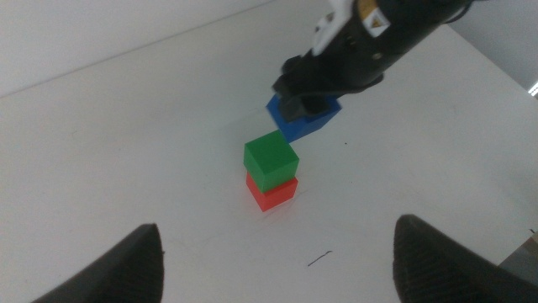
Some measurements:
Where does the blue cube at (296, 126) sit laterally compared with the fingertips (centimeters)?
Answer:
Roughly 2.3 cm right.
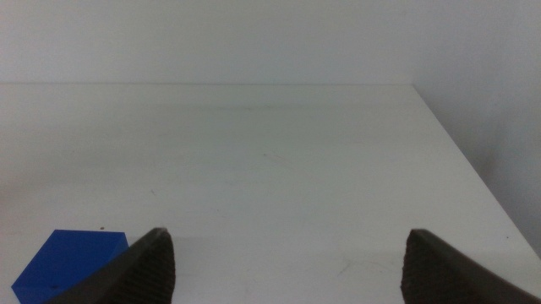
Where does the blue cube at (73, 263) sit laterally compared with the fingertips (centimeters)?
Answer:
Roughly 12.9 cm left.
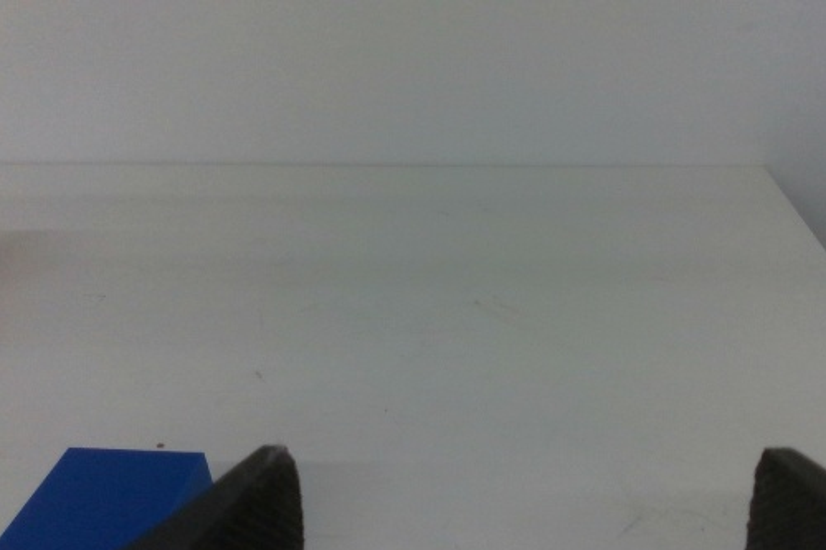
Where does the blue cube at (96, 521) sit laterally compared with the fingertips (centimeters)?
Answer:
Roughly 13.1 cm left.
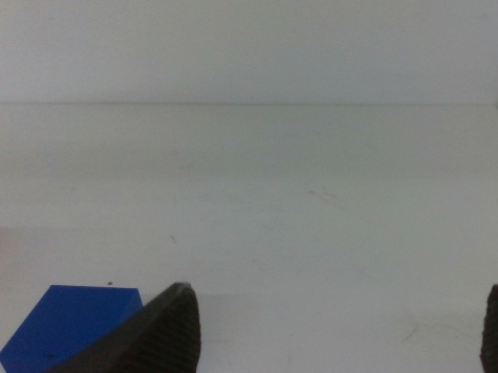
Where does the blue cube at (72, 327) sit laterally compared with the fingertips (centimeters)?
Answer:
Roughly 13.0 cm left.
